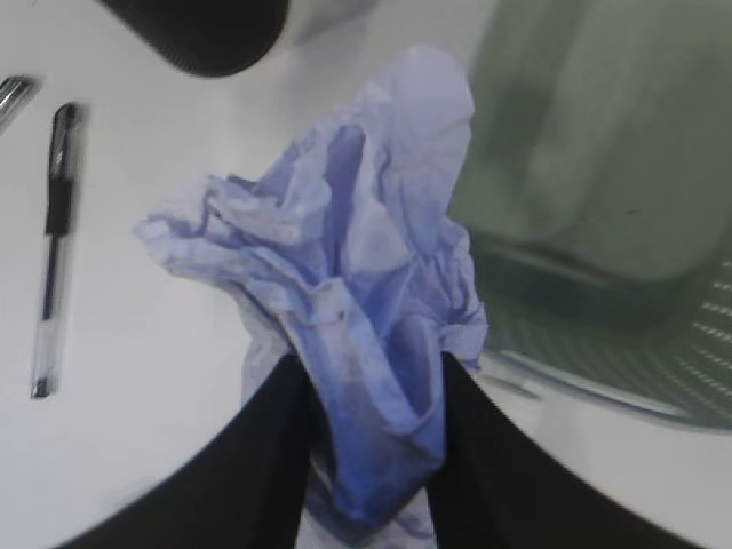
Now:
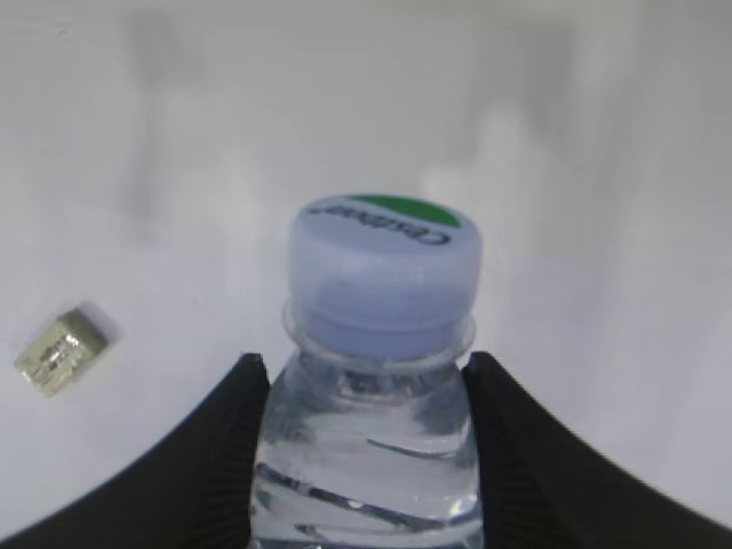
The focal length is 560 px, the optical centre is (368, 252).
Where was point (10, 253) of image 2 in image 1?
[139, 425]
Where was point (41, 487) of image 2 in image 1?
out of view
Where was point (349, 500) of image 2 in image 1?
out of view
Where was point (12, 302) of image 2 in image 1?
[122, 464]
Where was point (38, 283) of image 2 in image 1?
[151, 455]
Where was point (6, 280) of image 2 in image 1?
[125, 445]
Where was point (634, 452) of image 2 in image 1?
out of view
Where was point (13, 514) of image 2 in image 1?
out of view
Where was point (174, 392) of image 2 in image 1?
out of view
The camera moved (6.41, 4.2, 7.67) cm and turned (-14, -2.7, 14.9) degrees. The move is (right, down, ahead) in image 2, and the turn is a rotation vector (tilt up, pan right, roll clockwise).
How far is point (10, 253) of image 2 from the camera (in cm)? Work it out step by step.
Same point in image 1: (139, 425)
Lens distortion: small
Corrected for the turn = (139, 425) rotated by (14, 2.7, -14.9) degrees = (212, 328)
Disparity in x = 212 - 10 = 202 px
Pixels from centre = 212 - 368 = -156 px
Depth = (focal length × move right - pixels from centre × move ahead) / disparity = (560 × 6.41 - (-156) × 7.67) / 202 = (3589.6 - (-1196.52)) / 202 = 4786.12 / 202 = 23.7 cm
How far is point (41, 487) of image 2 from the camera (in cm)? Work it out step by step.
Same point in image 1: out of view, so can't triangulate
Depth by eye ≈ 27.0 cm
